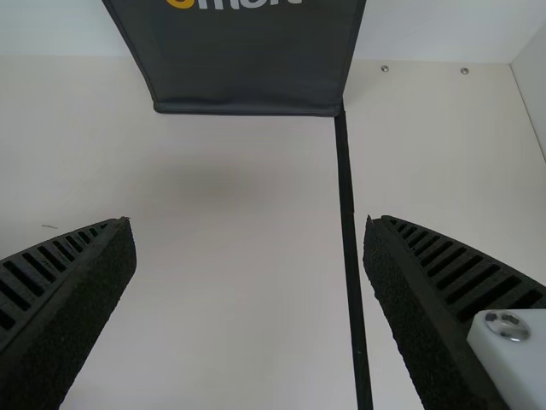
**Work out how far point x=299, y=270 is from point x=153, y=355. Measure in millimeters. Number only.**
203

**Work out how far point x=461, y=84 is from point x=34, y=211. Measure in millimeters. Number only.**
696

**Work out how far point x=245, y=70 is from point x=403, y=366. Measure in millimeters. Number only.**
425

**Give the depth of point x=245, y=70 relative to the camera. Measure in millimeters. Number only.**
458

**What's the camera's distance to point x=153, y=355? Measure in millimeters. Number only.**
393

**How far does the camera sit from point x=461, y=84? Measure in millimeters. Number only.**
563

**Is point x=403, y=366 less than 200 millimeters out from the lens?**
no

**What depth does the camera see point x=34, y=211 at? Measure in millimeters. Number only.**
467

